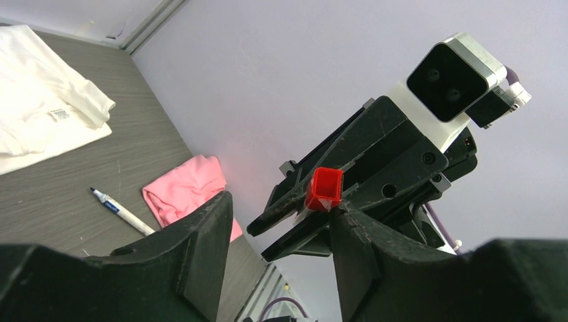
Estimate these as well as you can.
(1) What is the distance between the camera and point <526, 188>?
Solution: 622 mm
(2) Which is at less depth: point <518, 219> or point <64, 157>?
Solution: point <64, 157>
(3) What's the depth to point <554, 168>?
Solution: 601 mm
